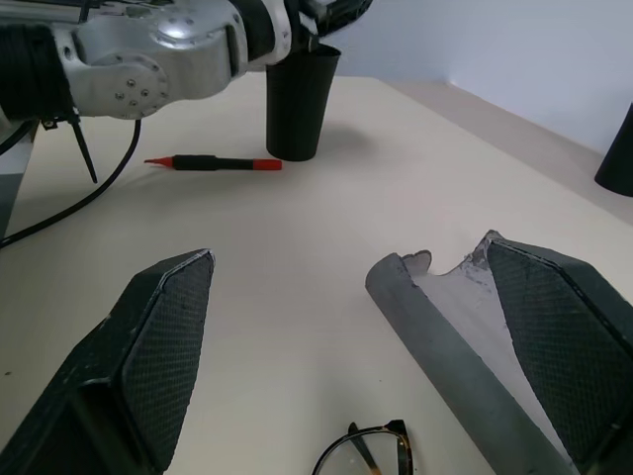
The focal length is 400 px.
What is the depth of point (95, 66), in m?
0.25
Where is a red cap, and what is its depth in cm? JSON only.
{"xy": [267, 164], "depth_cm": 41.6}
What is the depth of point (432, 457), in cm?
19.4
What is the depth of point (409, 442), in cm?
19.9
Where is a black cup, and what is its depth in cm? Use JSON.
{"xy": [302, 94], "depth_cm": 39.3}
